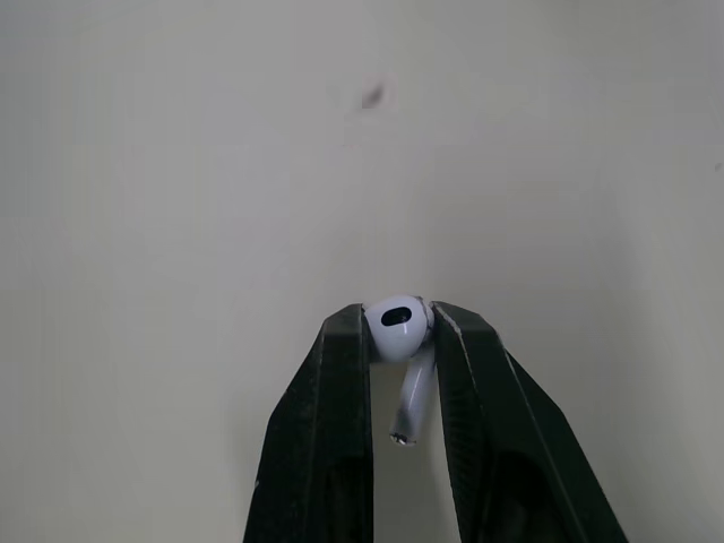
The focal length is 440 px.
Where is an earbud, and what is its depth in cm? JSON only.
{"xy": [401, 321], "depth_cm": 9.3}
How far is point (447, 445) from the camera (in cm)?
7.9
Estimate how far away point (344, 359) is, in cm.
7.4
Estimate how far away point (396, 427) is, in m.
0.094
